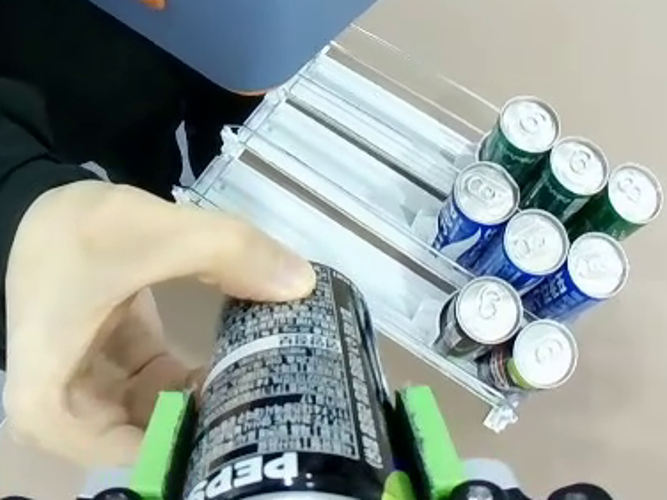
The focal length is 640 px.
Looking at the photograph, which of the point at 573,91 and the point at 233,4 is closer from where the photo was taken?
the point at 233,4

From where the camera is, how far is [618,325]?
59.8 cm

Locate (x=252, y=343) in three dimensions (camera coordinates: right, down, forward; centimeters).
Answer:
(-2.0, 2.4, 16.0)

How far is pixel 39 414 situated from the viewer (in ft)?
0.61

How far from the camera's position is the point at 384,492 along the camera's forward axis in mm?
117

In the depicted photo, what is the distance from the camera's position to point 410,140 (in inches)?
25.34

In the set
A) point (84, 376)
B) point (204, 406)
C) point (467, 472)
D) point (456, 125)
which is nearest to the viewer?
point (467, 472)

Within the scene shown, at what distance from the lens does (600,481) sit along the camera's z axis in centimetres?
55.5

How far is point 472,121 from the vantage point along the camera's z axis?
2.153 ft

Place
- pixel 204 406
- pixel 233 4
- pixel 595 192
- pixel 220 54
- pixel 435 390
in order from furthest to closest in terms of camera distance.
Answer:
pixel 435 390 > pixel 595 192 > pixel 220 54 > pixel 233 4 > pixel 204 406

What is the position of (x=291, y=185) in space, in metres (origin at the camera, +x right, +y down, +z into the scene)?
(-0.041, -0.064, 0.631)

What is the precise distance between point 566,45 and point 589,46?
3.0cm

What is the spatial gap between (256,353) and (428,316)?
1.486ft

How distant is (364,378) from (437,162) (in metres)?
0.51

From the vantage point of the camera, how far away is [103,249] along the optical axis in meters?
0.19

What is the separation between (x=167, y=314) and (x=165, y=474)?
491mm

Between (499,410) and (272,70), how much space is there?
1.256ft

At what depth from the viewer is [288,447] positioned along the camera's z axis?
121mm

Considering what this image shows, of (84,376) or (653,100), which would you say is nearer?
(84,376)

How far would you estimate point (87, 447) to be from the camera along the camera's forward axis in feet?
0.64

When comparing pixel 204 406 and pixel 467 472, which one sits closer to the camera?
pixel 467 472

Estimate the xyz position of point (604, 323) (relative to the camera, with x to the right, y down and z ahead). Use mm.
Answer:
(271, 75, 598)

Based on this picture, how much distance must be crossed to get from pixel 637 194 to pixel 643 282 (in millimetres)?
166
